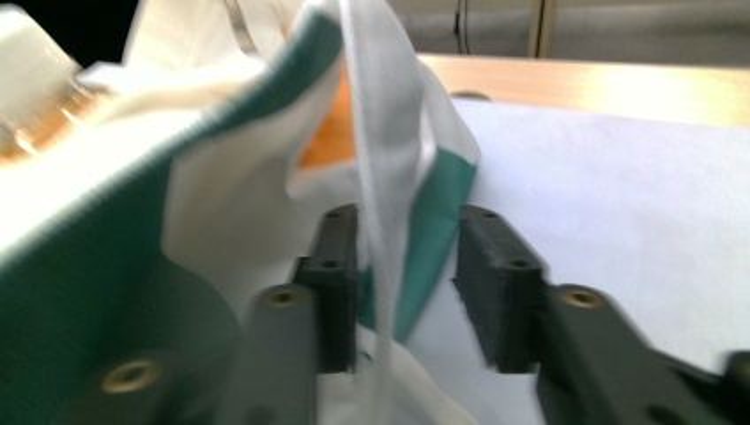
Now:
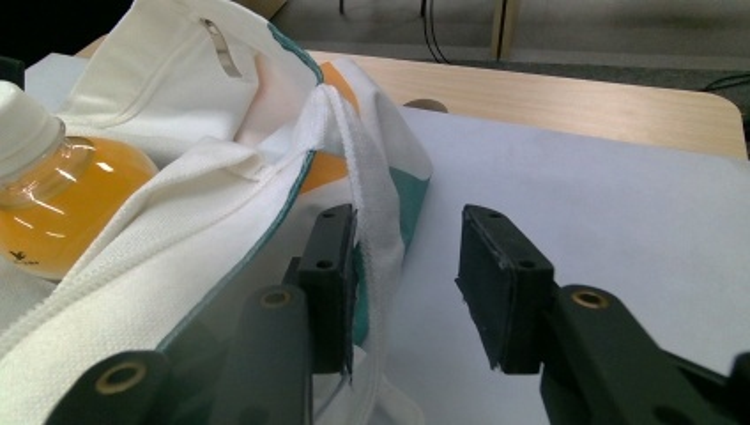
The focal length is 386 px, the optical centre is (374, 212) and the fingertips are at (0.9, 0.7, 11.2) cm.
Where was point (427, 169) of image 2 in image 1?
[475, 152]
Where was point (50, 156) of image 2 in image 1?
[61, 100]
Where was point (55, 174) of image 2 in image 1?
[63, 119]
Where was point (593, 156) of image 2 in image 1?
[665, 139]
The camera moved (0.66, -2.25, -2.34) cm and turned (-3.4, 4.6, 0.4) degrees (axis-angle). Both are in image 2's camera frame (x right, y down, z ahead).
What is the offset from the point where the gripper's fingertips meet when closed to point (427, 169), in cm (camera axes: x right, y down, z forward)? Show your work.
In image 1: (475, 152)
Lens distortion: small
With the camera's turn undone = (475, 152) rotated by (3.4, -4.6, -0.4) degrees = (443, 129)
Shift in y = 129 - 169 = -40 px
Pixels from centre = 129 - 212 = -83 px
Depth = (focal length * move down - pixels from centre * move ahead) / shift = (386 * (-2.25) - (-83) * (-2.34)) / (-40) = (-868.5 - 194.22) / (-40) = -1062.72 / (-40) = 26.6 cm
Right of the camera = (x - centre x) * depth / focal length = (427 - 374) * 26.6 / 386 = 3.7 cm
Down from the camera = (y - centre y) * depth / focal length = (169 - 212) * 26.6 / 386 = -3.0 cm
From the fingertips = (right, down, depth) - fingertips = (3.7, -3.0, 26.6) - (0.9, 0.7, 11.2) = (2.8, -3.7, 15.4) cm
If I closed now, would that point be between the fingertips? no
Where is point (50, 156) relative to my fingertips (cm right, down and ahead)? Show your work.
In image 1: (61, 100)
Lens distortion: small
With the camera's turn undone = (61, 100) rotated by (3.4, -4.6, -0.4) degrees = (-2, 68)
Shift in y = 68 - 156 = -88 px
Pixels from centre = 68 - 212 = -144 px
Depth = (focal length * move down - pixels from centre * move ahead) / shift = (386 * (-2.25) - (-144) * (-2.34)) / (-88) = (-868.5 - 336.96) / (-88) = -1205.46 / (-88) = 13.7 cm
Right of the camera = (x - centre x) * depth / focal length = (50 - 374) * 13.7 / 386 = -11.5 cm
Down from the camera = (y - centre y) * depth / focal length = (156 - 212) * 13.7 / 386 = -2.0 cm
From the fingertips = (right, down, depth) - fingertips = (-11.5, -2.0, 13.7) - (0.9, 0.7, 11.2) = (-12.4, -2.7, 2.5) cm
If I closed now, would that point be between the fingertips? no
